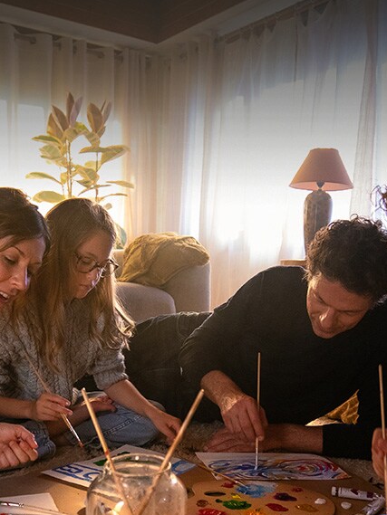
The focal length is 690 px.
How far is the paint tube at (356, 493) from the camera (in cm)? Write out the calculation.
Edge pixels: (330, 490), (374, 497)
Real size ~ 7.8 cm
Apparent size = sqrt((374 - 330)**2 + (497 - 490)**2) = 45 px
Distance from the camera = focal length * real size / apparent size = 690 * 7.8 / 45 = 119.6 cm
